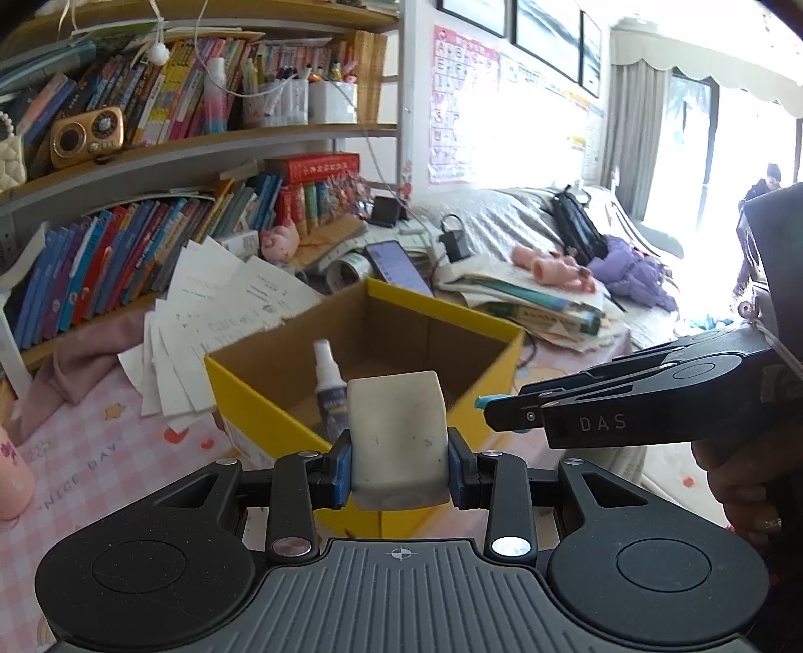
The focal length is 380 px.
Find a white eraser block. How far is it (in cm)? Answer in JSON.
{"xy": [397, 416], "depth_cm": 13.4}
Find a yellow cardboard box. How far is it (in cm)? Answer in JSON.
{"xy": [380, 329], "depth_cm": 49.7}
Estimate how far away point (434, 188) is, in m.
1.42
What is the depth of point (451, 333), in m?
0.43
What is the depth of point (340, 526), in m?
0.28
